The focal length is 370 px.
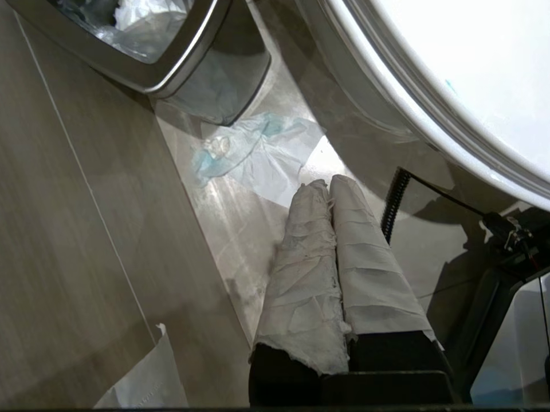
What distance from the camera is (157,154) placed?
70.5cm

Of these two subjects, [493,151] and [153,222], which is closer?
[493,151]

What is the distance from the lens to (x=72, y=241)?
402mm

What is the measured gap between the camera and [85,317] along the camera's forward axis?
0.375 meters

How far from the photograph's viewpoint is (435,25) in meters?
0.229

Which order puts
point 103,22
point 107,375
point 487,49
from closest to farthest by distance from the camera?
point 487,49 → point 107,375 → point 103,22

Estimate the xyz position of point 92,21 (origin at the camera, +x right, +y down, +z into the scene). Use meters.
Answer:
(-0.243, -0.247, 0.508)

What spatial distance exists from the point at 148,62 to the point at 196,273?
1.175 feet

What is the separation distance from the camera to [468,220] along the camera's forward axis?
67.4 cm

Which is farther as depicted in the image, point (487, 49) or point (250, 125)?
point (250, 125)

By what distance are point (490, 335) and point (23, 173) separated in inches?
22.07

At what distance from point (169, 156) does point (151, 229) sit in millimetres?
229

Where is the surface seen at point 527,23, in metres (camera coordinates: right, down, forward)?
(0.155, -0.112, 0.221)

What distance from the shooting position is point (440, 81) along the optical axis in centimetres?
23.2

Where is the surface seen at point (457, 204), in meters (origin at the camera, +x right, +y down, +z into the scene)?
(0.340, -0.003, 0.674)

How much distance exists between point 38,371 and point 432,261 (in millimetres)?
628

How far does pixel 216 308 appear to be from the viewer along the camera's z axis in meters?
0.669

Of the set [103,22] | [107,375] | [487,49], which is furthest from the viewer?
[103,22]

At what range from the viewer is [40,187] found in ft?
1.283

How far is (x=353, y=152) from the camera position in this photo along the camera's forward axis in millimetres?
696

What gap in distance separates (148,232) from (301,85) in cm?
39.0

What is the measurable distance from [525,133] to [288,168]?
50.9 cm
